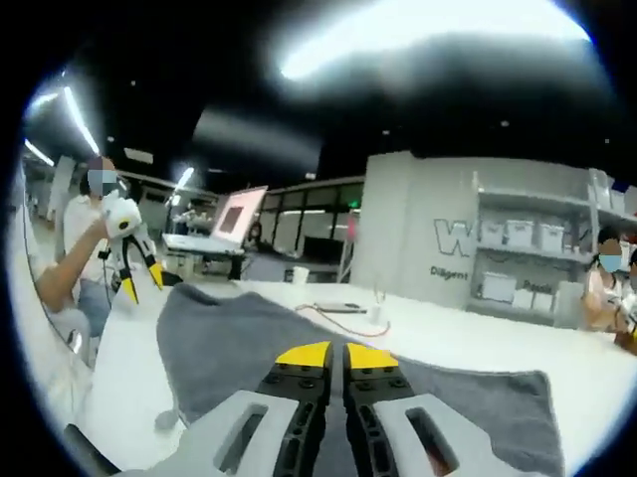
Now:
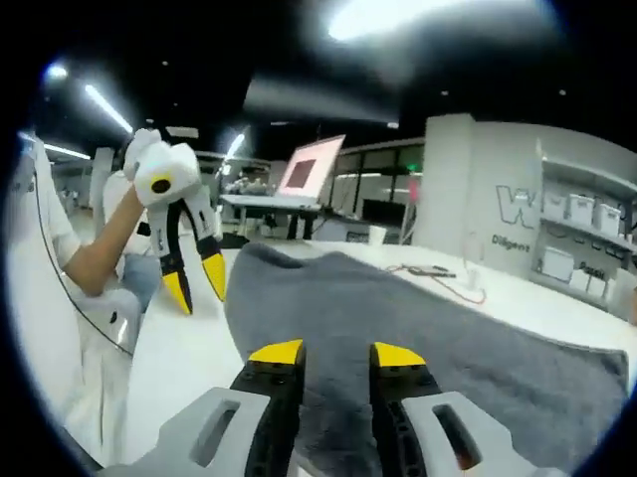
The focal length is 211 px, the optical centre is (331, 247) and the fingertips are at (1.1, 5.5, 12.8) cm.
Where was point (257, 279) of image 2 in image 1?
[181, 312]
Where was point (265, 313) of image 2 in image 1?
[182, 341]
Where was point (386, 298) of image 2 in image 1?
[278, 332]
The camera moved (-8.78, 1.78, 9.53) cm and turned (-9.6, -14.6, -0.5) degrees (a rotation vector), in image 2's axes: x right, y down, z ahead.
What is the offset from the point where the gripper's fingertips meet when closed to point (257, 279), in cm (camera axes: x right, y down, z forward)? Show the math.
In image 1: (181, 312)
Lens distortion: too large to triangulate
Depth by eye ~ 31.3 cm
Right of the camera ~ -11.6 cm
Down from the camera ~ 5.1 cm
Offset = (right, down, depth) - fingertips = (-11.6, 5.1, 31.3) - (1.1, 5.5, 12.8) = (-12.7, -0.4, 18.5) cm
Between the fingers? no
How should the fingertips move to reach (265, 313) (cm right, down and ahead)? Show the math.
In image 1: (182, 341)
Lens distortion: too large to triangulate
Depth by eye ~ 22.2 cm
Right of the camera ~ -7.5 cm
Down from the camera ~ 7.5 cm
Offset = (right, down, depth) - fingertips = (-7.5, 7.5, 22.2) - (1.1, 5.5, 12.8) = (-8.6, 2.0, 9.4) cm
Between the fingers? no
